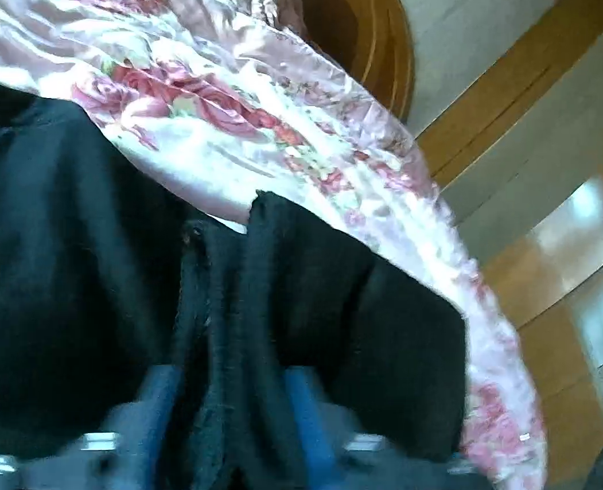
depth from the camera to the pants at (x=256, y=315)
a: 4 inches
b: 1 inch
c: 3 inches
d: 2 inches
a
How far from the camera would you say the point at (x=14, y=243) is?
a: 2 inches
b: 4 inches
b
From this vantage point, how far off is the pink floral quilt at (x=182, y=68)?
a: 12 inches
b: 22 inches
a
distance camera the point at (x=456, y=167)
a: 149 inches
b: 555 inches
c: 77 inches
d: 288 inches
c
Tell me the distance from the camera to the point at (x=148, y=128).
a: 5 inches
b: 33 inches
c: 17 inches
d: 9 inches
d
